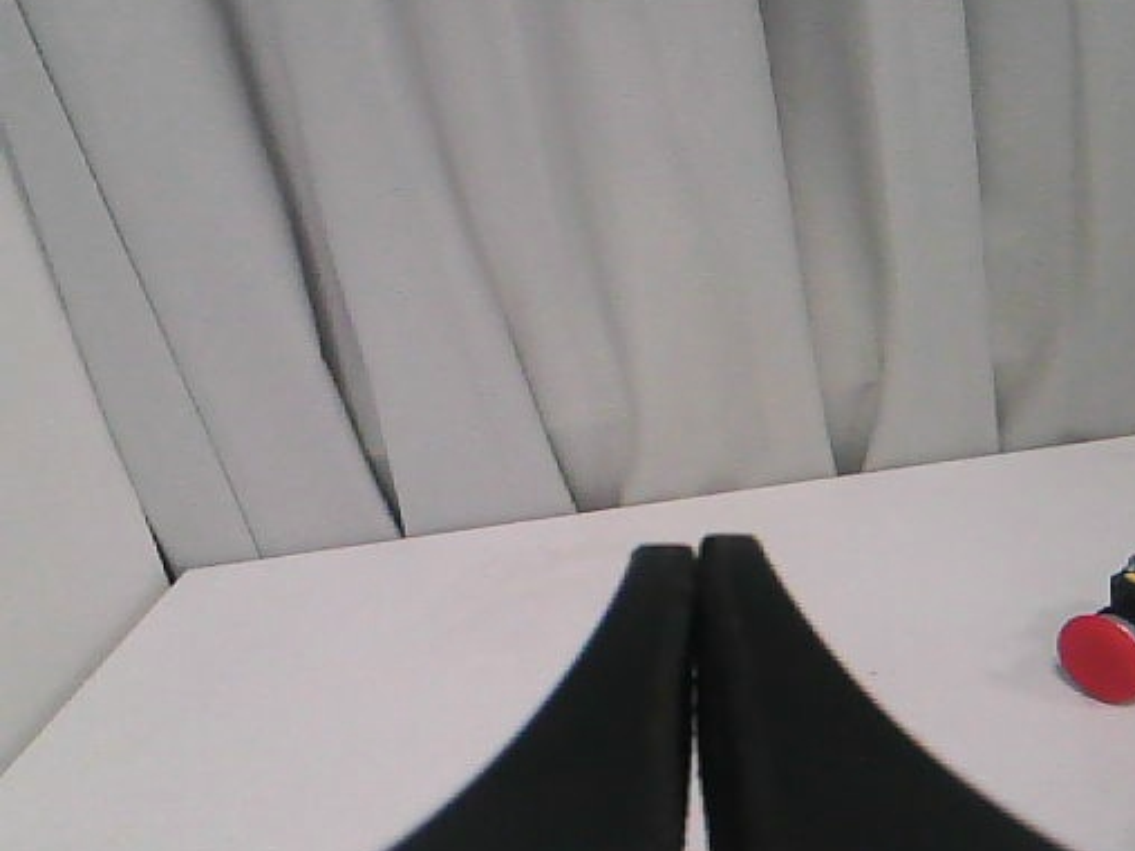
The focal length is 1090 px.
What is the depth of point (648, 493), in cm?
72.6
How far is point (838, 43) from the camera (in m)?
0.621
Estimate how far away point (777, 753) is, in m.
0.079
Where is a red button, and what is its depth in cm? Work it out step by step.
Position in the image: (1102, 648)
Edges: (1102, 614), (1102, 699)
Size in the image = 699 - 614 = 85 px
Physical size ≈ 3.9 cm
Depth = focal length × physical size / size in the image = 1090 × 3.9 / 85 = 50.0 cm
